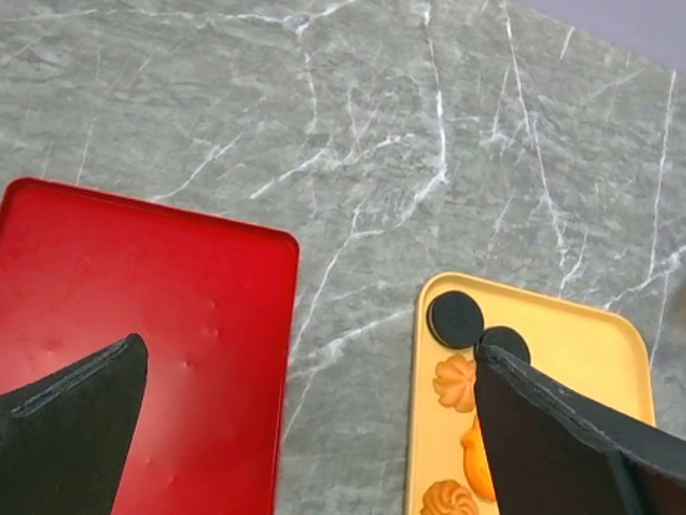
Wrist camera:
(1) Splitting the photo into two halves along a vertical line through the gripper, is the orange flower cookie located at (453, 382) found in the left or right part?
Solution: right
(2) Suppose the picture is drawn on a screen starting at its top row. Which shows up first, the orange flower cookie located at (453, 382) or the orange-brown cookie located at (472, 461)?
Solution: the orange flower cookie
